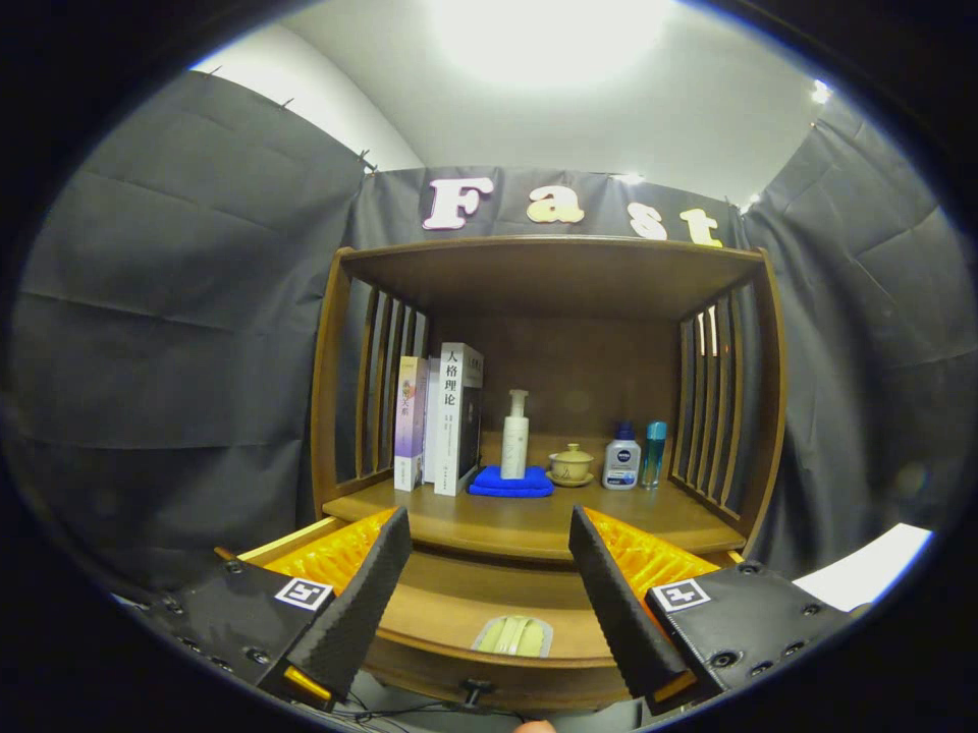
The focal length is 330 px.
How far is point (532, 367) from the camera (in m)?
0.671
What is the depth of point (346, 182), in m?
1.129
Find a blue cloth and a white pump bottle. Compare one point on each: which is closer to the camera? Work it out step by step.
Blue cloth: at (525, 487), depth ≈ 49.7 cm
White pump bottle: at (515, 424), depth ≈ 56.2 cm
Comparison: 49.7 < 56.2
Closer: blue cloth
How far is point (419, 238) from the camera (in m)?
1.212
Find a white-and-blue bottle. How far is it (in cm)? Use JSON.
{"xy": [625, 449], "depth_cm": 53.1}
